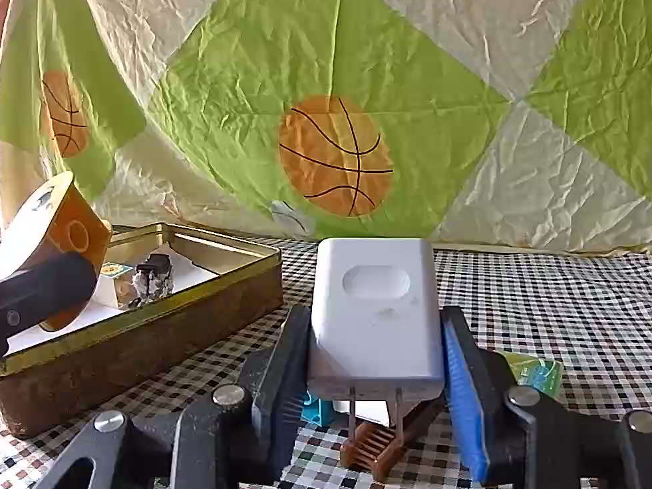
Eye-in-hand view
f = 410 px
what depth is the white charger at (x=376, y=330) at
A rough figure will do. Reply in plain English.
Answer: The z-distance from the camera to the white charger at (x=376, y=330) is 11 cm.
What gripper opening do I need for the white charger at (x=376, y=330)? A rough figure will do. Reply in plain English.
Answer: The true width of the white charger at (x=376, y=330) is 3 cm.
